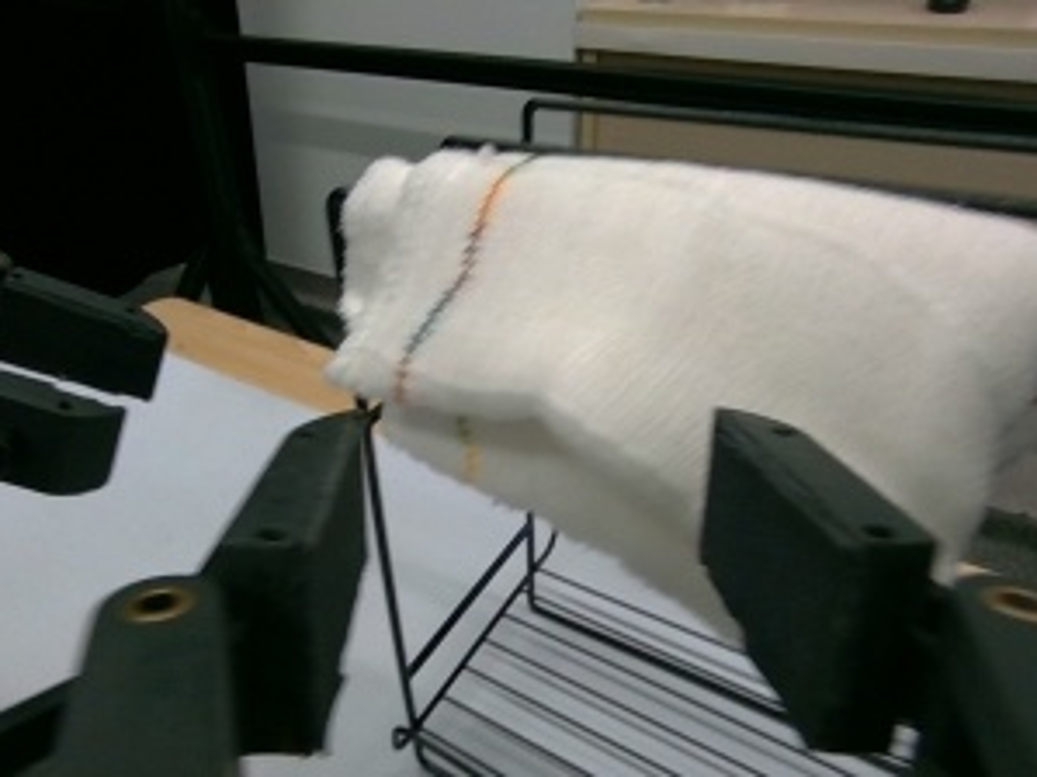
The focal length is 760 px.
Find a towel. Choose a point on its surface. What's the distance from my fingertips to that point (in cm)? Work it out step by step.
Where the fingertips would meet: pixel (529, 459), depth ≈ 11.2 cm
Towel: pixel (705, 348), depth ≈ 13.6 cm
Ahead = object depth − fingertip depth = 13.6 − 11.2 = 2.4 cm
Right of the fingertips ≈ 3.4 cm
Down from the fingertips ≈ -1.9 cm
Total distance = √(ahead² + right² + down²) = √(2.4² + 3.4² + (-1.9)²) = 4.6 cm
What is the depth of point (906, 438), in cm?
12.0
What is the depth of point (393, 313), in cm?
16.6
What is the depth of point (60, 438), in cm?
16.1
